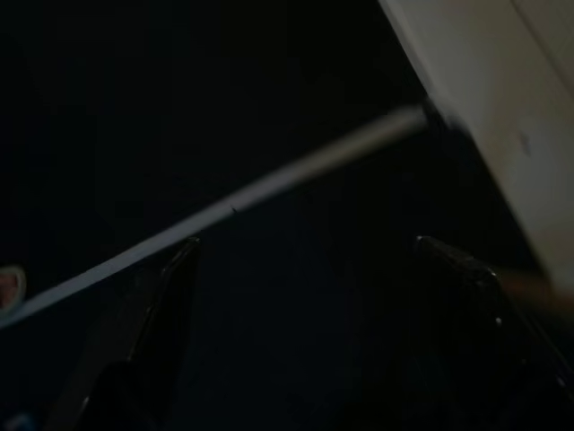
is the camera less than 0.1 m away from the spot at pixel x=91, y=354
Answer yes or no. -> Yes.
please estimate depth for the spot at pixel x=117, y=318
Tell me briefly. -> The camera is 0.073 m from the spot at pixel x=117, y=318.
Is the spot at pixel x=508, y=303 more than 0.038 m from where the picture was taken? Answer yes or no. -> Yes.
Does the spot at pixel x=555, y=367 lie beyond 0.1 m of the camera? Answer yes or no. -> No.
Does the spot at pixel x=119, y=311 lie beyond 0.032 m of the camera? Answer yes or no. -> Yes.
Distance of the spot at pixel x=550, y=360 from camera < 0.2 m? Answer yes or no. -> Yes.
